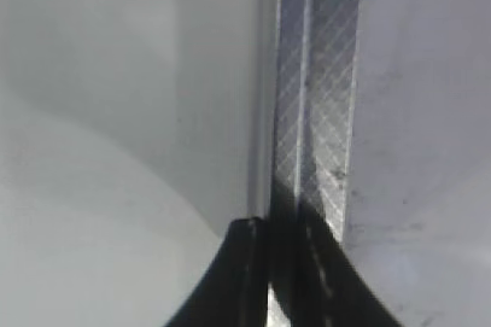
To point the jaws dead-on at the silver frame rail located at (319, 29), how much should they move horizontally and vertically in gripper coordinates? The sideways and vertical offset from the gripper's axis to the silver frame rail located at (319, 29) is 7mm to the right and 49mm up.
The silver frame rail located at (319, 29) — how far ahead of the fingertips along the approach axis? The silver frame rail located at (319, 29) is 12mm ahead.
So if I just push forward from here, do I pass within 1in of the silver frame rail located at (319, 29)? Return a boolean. false
